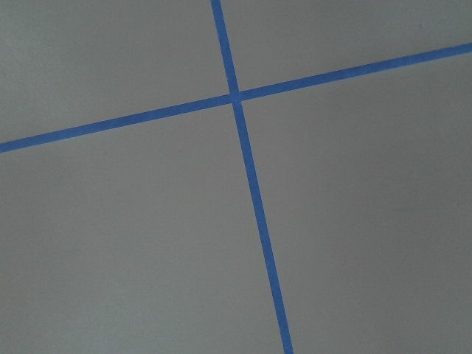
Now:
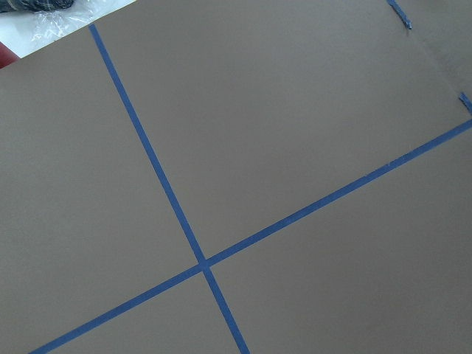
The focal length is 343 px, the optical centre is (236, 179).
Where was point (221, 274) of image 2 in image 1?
[252, 112]
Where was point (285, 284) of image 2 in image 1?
[321, 142]
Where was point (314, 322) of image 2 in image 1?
[339, 190]
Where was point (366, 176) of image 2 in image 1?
[455, 47]
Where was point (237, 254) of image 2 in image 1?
[278, 95]
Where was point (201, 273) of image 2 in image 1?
[230, 105]
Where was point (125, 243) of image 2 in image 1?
[149, 45]
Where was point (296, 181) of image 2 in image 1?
[372, 28]
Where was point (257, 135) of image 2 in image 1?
out of view
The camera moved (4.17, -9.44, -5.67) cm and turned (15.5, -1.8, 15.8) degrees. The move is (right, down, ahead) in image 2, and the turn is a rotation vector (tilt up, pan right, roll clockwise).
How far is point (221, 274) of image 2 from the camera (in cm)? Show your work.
Match in image 1: (252, 112)
Lens distortion: small
With the camera's turn undone = (252, 112) rotated by (-15.5, 1.8, -15.8) degrees = (256, 201)
Shift in y = 201 - 274 = -73 px
Pixels from centre = 201 - 179 = 22 px
Depth = (focal length × move down - pixels from centre × move ahead) / shift = (343 × (-9.44) - 22 × (-5.67)) / (-73) = (-3237.92 - (-124.74)) / (-73) = -3113.18 / (-73) = 42.6 cm
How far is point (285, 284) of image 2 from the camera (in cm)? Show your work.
Match in image 1: (321, 142)
Lens distortion: small
With the camera's turn undone = (321, 142) rotated by (-15.5, 1.8, -15.8) degrees = (332, 211)
Shift in y = 211 - 284 = -73 px
Pixels from centre = 211 - 179 = 32 px
Depth = (focal length × move down - pixels from centre × move ahead) / shift = (343 × (-9.44) - 32 × (-5.67)) / (-73) = (-3237.92 - (-181.44)) / (-73) = -3056.48 / (-73) = 41.9 cm
